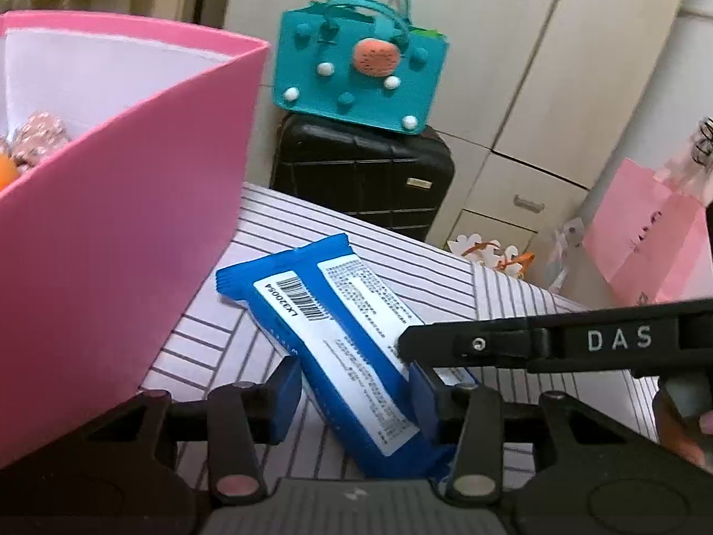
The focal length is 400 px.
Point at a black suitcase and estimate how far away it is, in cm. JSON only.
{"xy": [391, 180], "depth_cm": 74.6}
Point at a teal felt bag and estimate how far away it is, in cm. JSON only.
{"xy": [347, 63], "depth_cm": 63.0}
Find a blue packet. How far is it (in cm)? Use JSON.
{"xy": [316, 298], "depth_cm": 17.4}
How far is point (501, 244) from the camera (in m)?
1.11
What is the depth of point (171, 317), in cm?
15.5
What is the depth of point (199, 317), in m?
0.17
